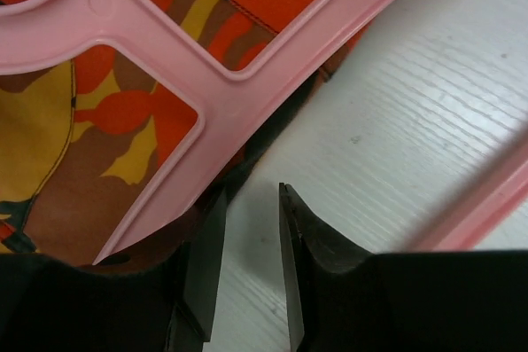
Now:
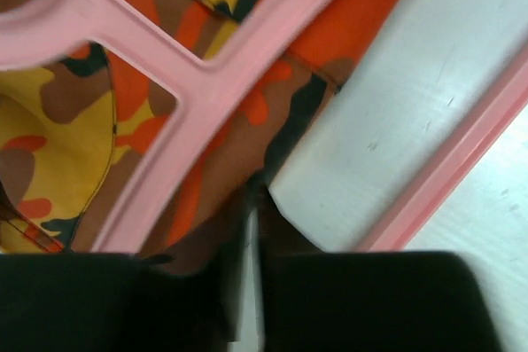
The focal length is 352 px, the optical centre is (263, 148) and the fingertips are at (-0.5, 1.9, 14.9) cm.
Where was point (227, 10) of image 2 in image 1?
out of view
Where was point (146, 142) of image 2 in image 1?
[113, 120]
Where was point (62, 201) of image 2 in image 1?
[11, 182]
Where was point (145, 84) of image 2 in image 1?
[111, 55]
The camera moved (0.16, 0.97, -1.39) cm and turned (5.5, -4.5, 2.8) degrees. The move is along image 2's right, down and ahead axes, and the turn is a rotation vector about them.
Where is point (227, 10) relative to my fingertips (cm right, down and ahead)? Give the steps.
Same point in image 1: out of view, so can't triangulate
Estimated depth ≈ 16.8 cm
Right of the camera = (x − centre x) × depth / focal length = (227 − 263) × 16.8 / 352 = -1.7 cm
Down from the camera = (y − centre y) × depth / focal length = (10 − 148) × 16.8 / 352 = -6.6 cm
From the fingertips = (right, down, depth) − fingertips = (-1.7, -6.6, 16.8) − (-0.5, 1.9, 14.9) = (-1.2, -8.5, 1.9) cm
Would the fingertips close on that exact spot? no
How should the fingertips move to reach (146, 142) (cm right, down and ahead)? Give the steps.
Same point in image 1: (113, 120)
Lens distortion: small
With the camera's turn undone = (113, 120) rotated by (-5.5, 4.5, -2.8) degrees = (145, 161)
Shift in y = 161 − 142 = 19 px
Pixels from centre = 161 − 148 = 13 px
Depth = (focal length × move down − pixels from centre × move ahead) / shift = (352 × 0.97 − 13 × (-1.39)) / 19 = (341.44 − (-18.07)) / 19 = 359.51 / 19 = 18.9 cm
Right of the camera = (x − centre x) × depth / focal length = (146 − 263) × 18.9 / 352 = -6.3 cm
Down from the camera = (y − centre y) × depth / focal length = (142 − 148) × 18.9 / 352 = -0.3 cm
From the fingertips = (right, down, depth) − fingertips = (-6.3, -0.3, 18.9) − (-0.5, 1.9, 14.9) = (-5.8, -2.2, 4.0) cm
Would the fingertips close on that exact spot? no
